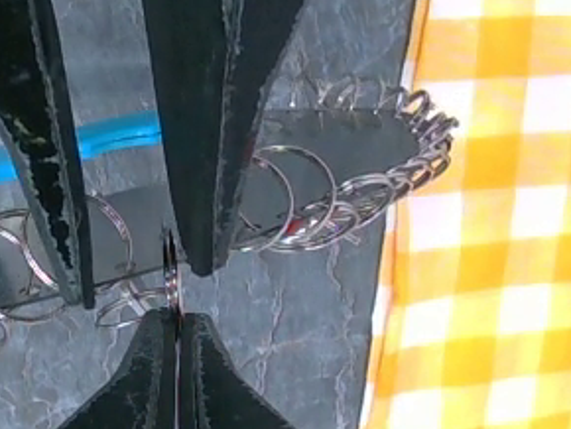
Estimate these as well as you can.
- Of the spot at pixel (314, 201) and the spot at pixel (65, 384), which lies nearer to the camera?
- Of the spot at pixel (314, 201) and the spot at pixel (65, 384), the lower depth value goes to the spot at pixel (314, 201).
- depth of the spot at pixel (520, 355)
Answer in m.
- Looking through the camera, the spot at pixel (520, 355) is about 0.393m away.
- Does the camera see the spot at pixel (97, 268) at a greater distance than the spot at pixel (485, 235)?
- No
